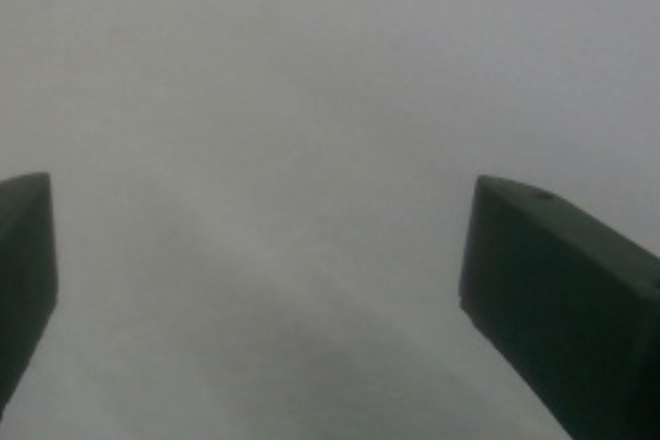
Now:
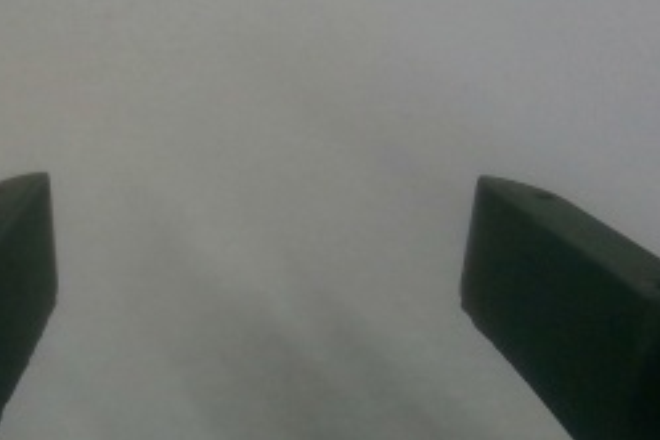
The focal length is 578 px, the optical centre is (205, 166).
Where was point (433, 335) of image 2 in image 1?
[360, 292]
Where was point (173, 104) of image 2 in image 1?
[112, 88]
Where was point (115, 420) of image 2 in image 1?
[58, 388]
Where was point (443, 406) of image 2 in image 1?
[369, 358]
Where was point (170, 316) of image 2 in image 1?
[110, 289]
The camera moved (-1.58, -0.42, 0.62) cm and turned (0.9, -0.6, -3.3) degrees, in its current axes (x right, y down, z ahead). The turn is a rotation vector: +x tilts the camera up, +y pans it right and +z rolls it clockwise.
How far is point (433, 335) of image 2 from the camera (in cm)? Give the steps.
In image 1: (360, 292)
Lens distortion: small
With the camera's turn undone = (360, 292) rotated by (-0.9, 0.6, 3.3) degrees = (359, 311)
Shift in x = 359 - 433 = -74 px
Pixels from centre = 359 - 205 = 154 px
Depth = (focal length * move right - pixels from centre * move ahead) / shift = (578 * (-1.58) - 154 * 0.62) / (-74) = (-913.24 - 95.48) / (-74) = -1008.72 / (-74) = 13.6 cm
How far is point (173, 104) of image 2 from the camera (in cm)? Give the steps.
In image 1: (112, 88)
Lens distortion: small
With the camera's turn undone = (112, 88) rotated by (-0.9, 0.6, 3.3) degrees = (123, 92)
Shift in x = 123 - 173 = -50 px
Pixels from centre = 123 - 205 = -82 px
Depth = (focal length * move right - pixels from centre * move ahead) / shift = (578 * (-1.58) - (-82) * 0.62) / (-50) = (-913.24 - (-50.84)) / (-50) = -862.4 / (-50) = 17.2 cm
